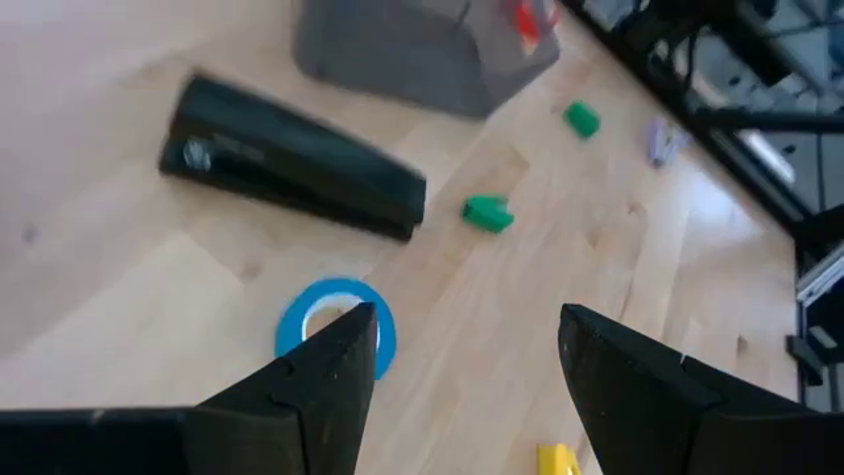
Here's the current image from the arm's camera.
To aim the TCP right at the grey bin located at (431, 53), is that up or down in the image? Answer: Up, in the image.
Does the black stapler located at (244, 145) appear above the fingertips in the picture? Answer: Yes.
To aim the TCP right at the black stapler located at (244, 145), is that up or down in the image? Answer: Up, in the image.
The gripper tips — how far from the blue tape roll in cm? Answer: approx 13.6 centimeters
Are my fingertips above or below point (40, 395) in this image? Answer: The fingertips appear above point (40, 395) in the image.
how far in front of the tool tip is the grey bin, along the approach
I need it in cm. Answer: That'd be 24.0 centimeters.
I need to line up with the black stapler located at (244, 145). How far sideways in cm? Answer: Estimate: 10.2 centimeters to the left.
